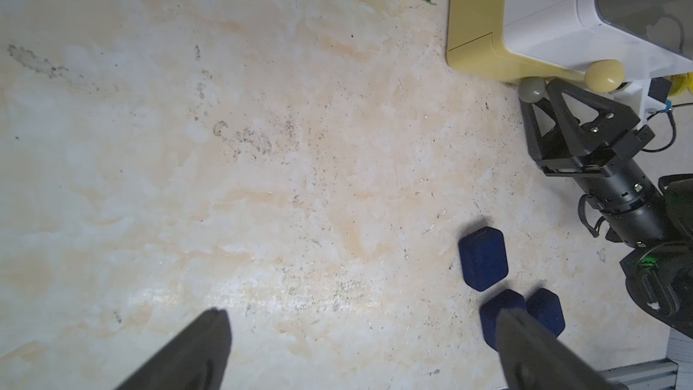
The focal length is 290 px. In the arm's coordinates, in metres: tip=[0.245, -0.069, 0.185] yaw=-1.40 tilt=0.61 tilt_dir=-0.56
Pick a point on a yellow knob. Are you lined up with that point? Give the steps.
Yellow knob: pixel (606, 71)
Where the gripper would land if lowered straight down: (269, 209)
Offset right in the image ≈ 0.272 m
Offset up in the image ≈ 0.113 m
Image right, in the arm's axes = (cos(yaw), sin(yaw)) = (cos(-1.40), sin(-1.40)) = (0.170, -0.985)
Image up, in the arm's axes = (-sin(yaw), cos(yaw)) = (0.985, 0.170)
Move = offset right * image right + offset up * image up = 0.272 * (0.170, -0.985) + 0.113 * (0.985, 0.170) = (0.158, -0.249) m
Goal = tip + move = (0.245, -0.069) + (0.158, -0.249) = (0.403, -0.318) m
Distance to move = sqrt(0.158^2 + (-0.249)^2) = 0.295 m
Lined up (within 0.02 m)? 0.295 >= 0.02, so no
